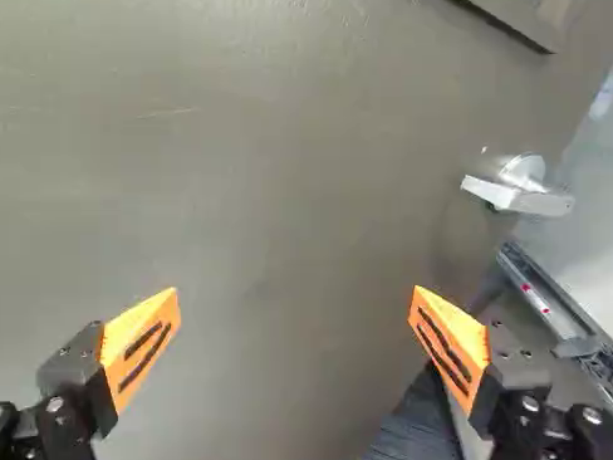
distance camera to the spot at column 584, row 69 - 14 in
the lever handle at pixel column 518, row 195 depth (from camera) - 13 in
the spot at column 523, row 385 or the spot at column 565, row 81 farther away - the spot at column 565, row 81
